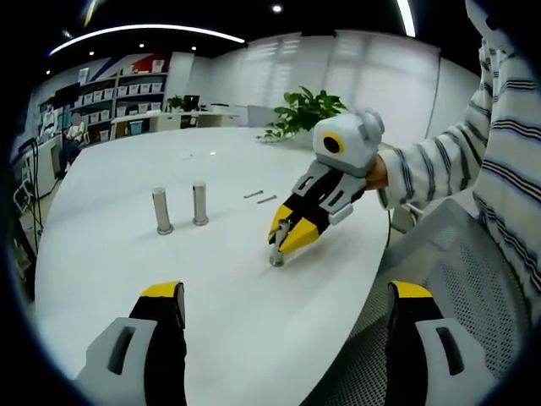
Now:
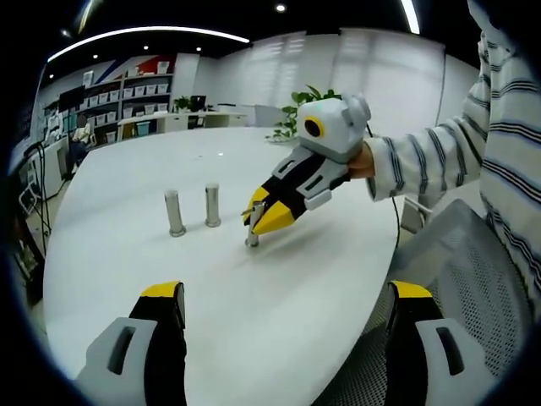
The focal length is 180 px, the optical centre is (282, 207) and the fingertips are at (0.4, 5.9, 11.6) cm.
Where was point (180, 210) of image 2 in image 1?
[167, 208]
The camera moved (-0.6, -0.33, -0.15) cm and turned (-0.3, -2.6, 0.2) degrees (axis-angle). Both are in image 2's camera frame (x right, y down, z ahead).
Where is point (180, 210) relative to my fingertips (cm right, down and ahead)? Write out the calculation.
In image 1: (167, 208)
Lens distortion: too large to triangulate
Estimated depth ≈ 22.3 cm
Right of the camera ≈ -14.4 cm
Down from the camera ≈ 0.5 cm
Offset = (right, down, depth) - fingertips = (-14.4, 0.5, 22.3) - (0.4, 5.9, 11.6) = (-14.8, -5.4, 10.7) cm
Between the fingers? no
